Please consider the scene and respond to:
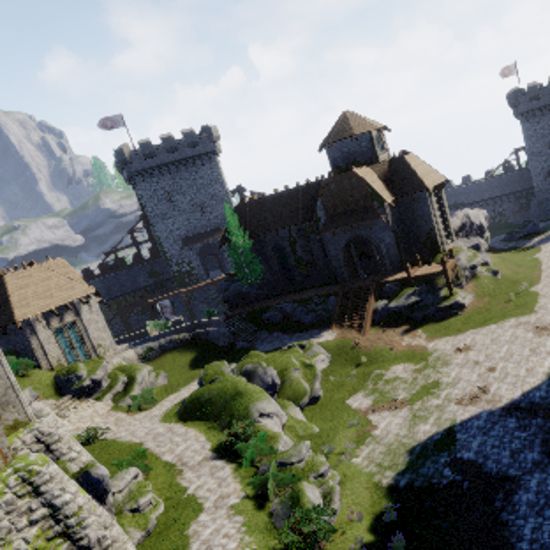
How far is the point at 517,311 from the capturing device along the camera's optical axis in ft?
129

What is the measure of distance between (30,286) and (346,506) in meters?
30.8

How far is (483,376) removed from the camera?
30.5 metres

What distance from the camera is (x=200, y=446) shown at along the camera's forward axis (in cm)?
2835

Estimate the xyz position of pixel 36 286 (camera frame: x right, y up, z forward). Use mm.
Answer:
(-16626, -1099, 44711)

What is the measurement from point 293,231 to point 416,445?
1223 inches

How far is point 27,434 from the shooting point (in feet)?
78.5

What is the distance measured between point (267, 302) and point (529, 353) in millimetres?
26589

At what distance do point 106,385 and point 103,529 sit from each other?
65.7ft

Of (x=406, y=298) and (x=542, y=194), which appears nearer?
(x=406, y=298)

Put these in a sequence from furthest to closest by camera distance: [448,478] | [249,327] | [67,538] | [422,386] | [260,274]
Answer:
[260,274] → [249,327] → [422,386] → [448,478] → [67,538]

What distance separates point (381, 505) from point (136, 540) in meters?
9.54

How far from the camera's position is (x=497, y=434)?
79.3 feet

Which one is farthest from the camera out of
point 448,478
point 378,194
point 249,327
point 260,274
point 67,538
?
point 260,274

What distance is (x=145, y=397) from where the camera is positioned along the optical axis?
38.0m

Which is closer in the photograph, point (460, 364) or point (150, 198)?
point (460, 364)

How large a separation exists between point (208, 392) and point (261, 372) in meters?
4.25

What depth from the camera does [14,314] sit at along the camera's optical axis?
4186cm

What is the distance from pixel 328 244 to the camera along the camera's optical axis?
49396 millimetres

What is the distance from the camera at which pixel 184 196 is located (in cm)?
7192

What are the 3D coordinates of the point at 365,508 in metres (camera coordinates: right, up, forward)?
(3.79, -9.73, 22.41)

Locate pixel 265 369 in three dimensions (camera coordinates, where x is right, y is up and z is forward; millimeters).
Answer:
(-404, -6056, 35975)

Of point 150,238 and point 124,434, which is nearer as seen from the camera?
point 124,434
